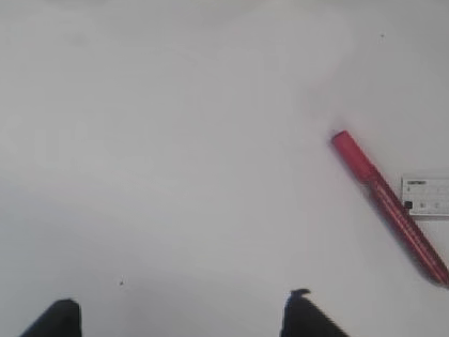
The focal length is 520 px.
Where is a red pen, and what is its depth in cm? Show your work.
Position in the image: (382, 196)
Opposite edges: (337, 133), (448, 288)
Apparent size = sqrt((448 - 337)^2 + (288 - 133)^2) = 191 px
Actual size: about 13.1 cm
Depth = focal length * actual size / apparent size = 520 * 13.1 / 191 = 35.7 cm
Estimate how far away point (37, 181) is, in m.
0.308
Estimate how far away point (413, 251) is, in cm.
35.0
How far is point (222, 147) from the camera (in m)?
0.329
